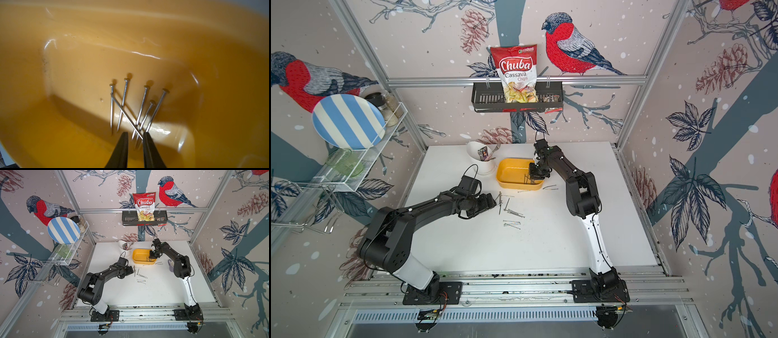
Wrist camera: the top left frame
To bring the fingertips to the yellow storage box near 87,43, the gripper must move two inches to the left, three inches up and two inches forward.
